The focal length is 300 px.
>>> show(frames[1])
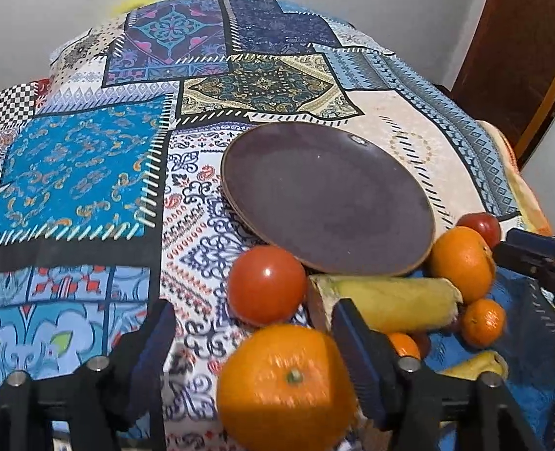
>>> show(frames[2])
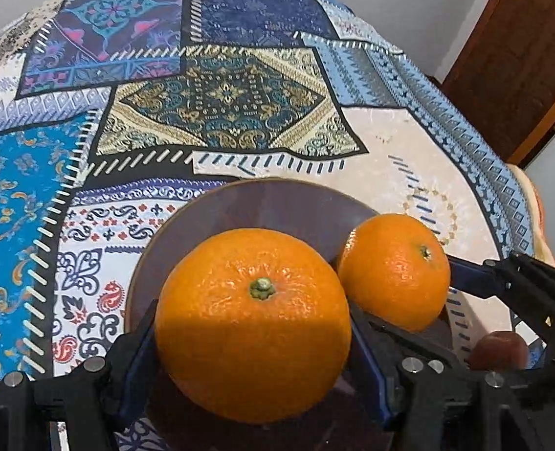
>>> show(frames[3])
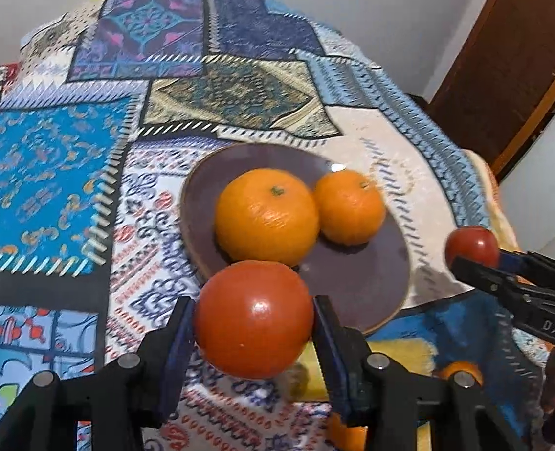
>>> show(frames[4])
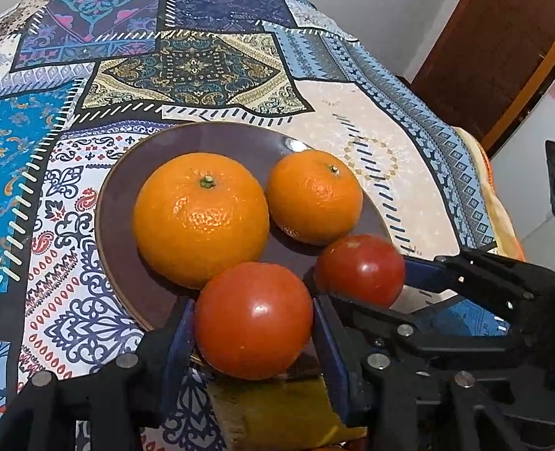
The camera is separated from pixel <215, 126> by 22.4 centimeters.
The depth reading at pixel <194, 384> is 12.3 centimeters.
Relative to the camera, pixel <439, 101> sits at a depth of 178.2 centimeters.
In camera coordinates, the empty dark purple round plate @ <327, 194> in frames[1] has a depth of 26.0 centimeters.
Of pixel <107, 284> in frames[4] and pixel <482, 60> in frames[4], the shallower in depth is pixel <107, 284> in frames[4].
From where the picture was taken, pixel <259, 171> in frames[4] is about 22.0 centimeters away.
